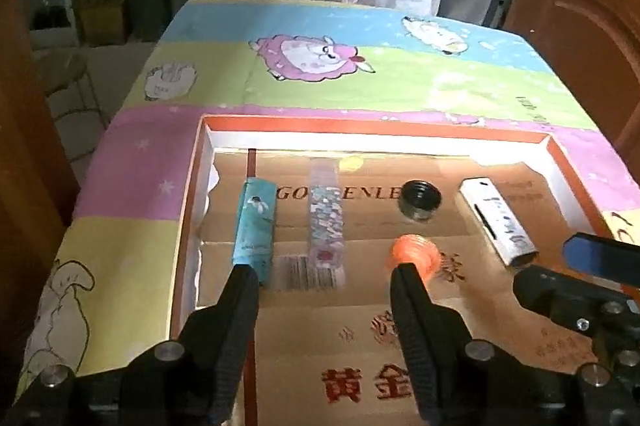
If the image were rotated 180 degrees, which side would the black lid be on, right or left?
left
After a horizontal flip (left swapped with right), which half of the image would the black lid be in, left or right?
left
